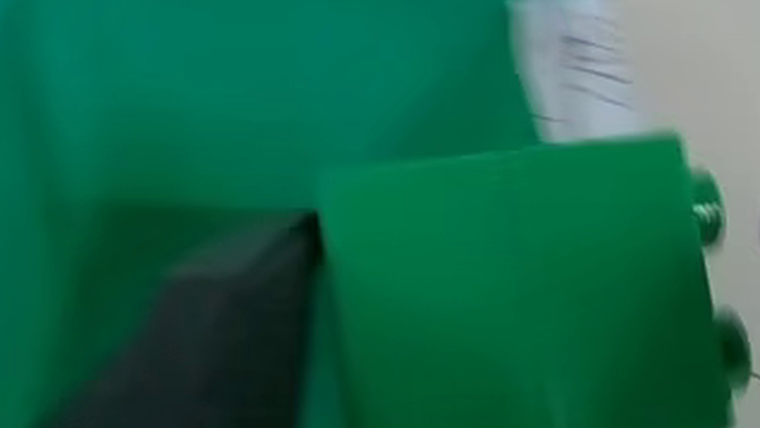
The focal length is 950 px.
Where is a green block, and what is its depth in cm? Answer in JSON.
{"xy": [522, 304], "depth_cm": 9.3}
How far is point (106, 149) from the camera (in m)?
0.21
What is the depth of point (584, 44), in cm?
19.0
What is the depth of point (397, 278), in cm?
9.3
